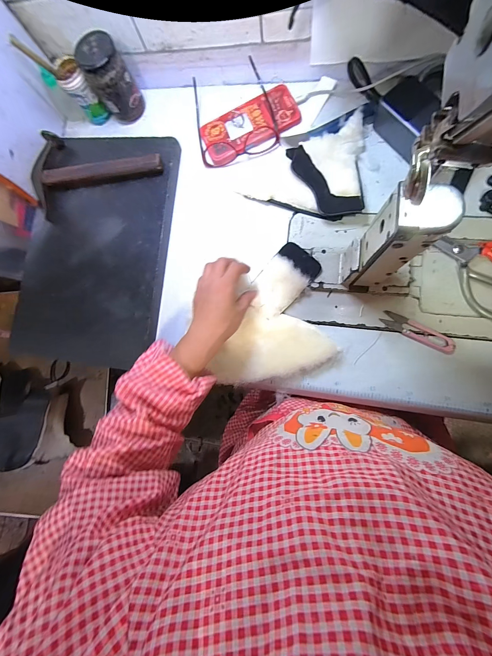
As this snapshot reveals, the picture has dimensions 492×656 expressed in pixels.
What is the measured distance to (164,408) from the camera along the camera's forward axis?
0.933 ft

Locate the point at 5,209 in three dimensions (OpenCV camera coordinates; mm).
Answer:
(-413, -203, 440)

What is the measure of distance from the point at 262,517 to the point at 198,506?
60mm

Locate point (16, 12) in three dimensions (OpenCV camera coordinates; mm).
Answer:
(-353, -485, 394)

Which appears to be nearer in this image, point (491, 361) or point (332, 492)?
point (332, 492)

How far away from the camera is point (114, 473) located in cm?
26.1

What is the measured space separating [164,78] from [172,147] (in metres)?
0.150

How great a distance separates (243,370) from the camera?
1.273 feet

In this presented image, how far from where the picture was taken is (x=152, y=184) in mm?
424

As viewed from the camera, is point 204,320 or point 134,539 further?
point 204,320

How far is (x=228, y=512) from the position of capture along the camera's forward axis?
0.581ft

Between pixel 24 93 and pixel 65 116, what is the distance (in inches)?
2.69

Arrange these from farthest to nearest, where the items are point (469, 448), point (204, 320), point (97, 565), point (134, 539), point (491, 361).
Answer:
point (469, 448)
point (491, 361)
point (204, 320)
point (134, 539)
point (97, 565)

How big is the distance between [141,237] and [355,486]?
17.22 inches

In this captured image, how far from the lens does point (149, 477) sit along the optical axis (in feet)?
0.868

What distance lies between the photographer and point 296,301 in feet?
1.308

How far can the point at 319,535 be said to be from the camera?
0.481ft

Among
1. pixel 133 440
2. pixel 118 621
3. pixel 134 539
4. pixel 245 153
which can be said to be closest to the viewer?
pixel 118 621

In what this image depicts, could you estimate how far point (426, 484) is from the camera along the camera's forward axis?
7.20 inches

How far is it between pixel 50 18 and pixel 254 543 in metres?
0.734

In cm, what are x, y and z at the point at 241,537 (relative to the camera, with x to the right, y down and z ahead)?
(-0.3, 13.1, 16.0)

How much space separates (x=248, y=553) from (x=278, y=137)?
0.517 meters

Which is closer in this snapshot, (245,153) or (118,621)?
(118,621)
